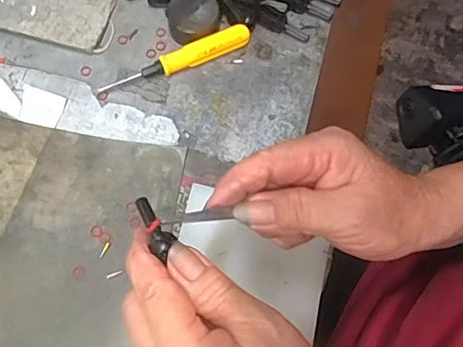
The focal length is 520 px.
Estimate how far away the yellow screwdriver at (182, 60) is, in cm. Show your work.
Opposite edges: (96, 95), (251, 31)
True size parallel to the image plane ≈ 12.3 cm
Apparent size = √((251 − 96)² + (95 − 31)²) = 168 px
Distance from the camera = focal length × true size / apparent size = 520 × 12.3 / 168 = 38.1 cm
